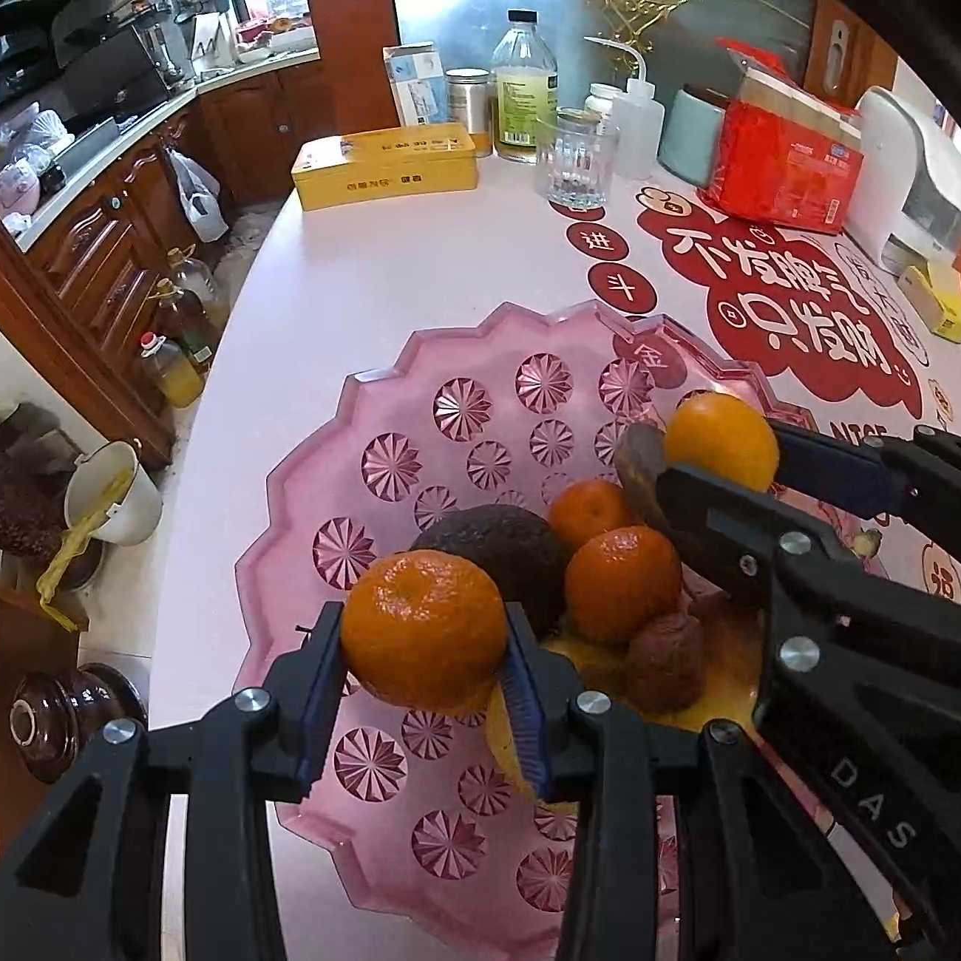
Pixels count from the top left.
What would you say the width of the orange at (424, 632) is (m)? Tell me briefly.
About 0.038 meters.
Estimate how far the orange at (424, 632) lies from the pink-red patterned tray at (511, 408) in the physical scene. (in m) Tell me briefly.
Just about 0.141 meters.
Can you tell how far the yellow box at (400, 161) is from the camera (m)? Tell me briefly.
0.345 meters or so.
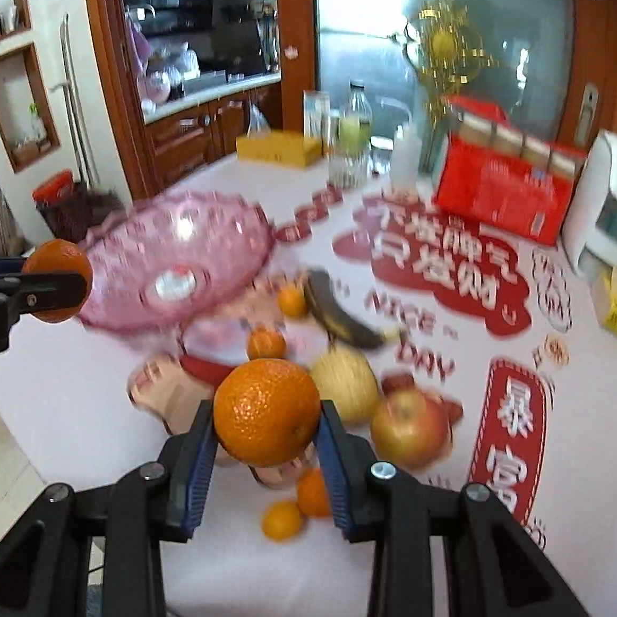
Estimate how far the pink-red patterned tray at (169, 259) lies from the yellow box at (290, 148) in the physical scene. (in m) Tell me briefly.
Just about 0.383 meters.
Can you tell how far the orange at (266, 410) is from the camera (m)? Tell me briefly.
0.100 meters or so.
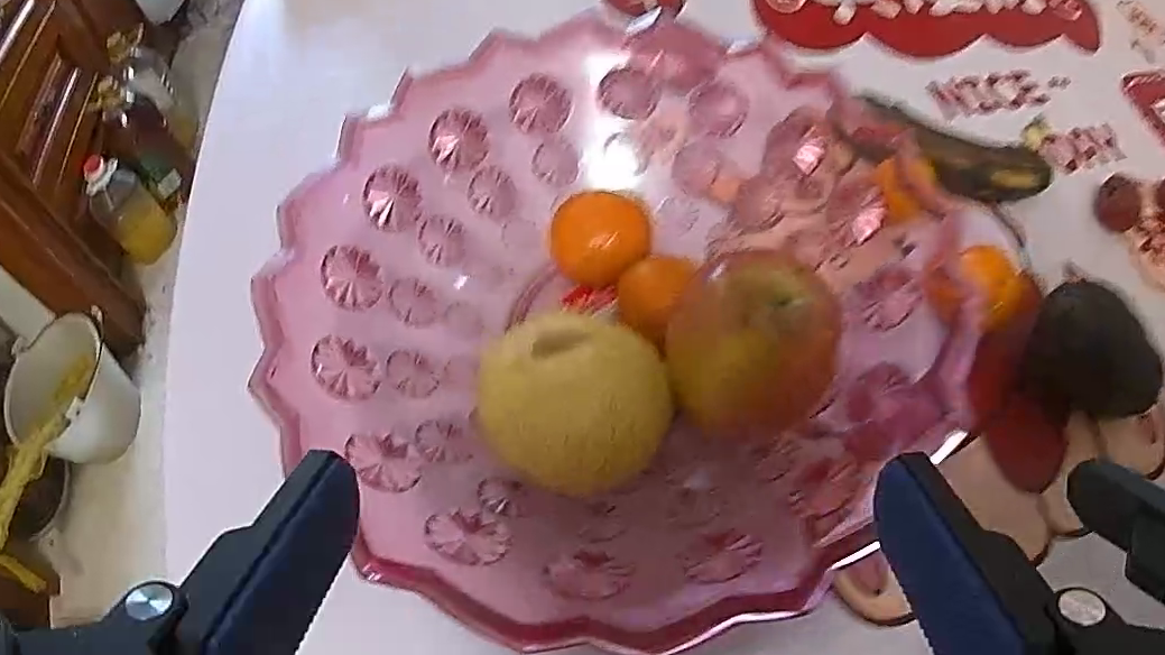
Estimate how far the pink-red patterned tray at (409, 254) lies from the orange at (597, 233) in the physical scene. (in m) Tell me briefly.
Just about 0.084 meters.
Can you tell how far the pink-red patterned tray is from the camera (m)? Tell me briefly.
0.297 meters or so.
